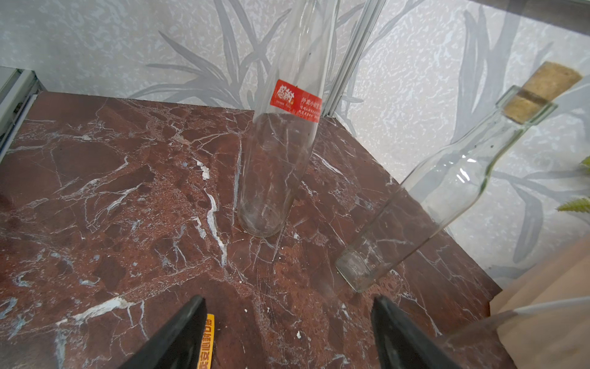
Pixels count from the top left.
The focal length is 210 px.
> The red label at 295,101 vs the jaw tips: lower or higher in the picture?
higher
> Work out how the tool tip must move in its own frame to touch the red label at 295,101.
right by 0.004 meters, then up by 0.069 meters, then forward by 0.130 meters
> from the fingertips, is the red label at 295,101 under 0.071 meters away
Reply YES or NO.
NO
